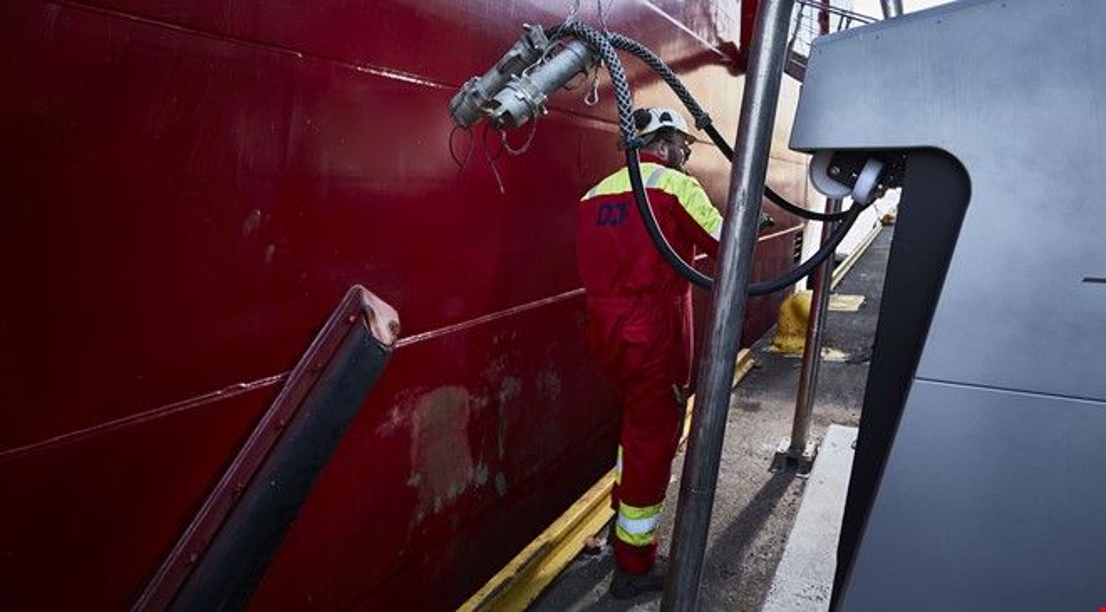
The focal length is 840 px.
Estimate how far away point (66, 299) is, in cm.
177.9
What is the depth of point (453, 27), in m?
2.694
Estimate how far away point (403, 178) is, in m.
2.546
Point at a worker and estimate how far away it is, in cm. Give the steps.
Position in the image: (644, 326)
Edge pixels: (637, 594), (651, 111)
Span in pixels = sqrt((651 - 637)**2 + (594 - 111)**2) = 483 px
Actual span ~ 180.0 cm
Depth = focal length * actual span / span in pixels = 840 * 180.0 / 483 = 313.0 cm
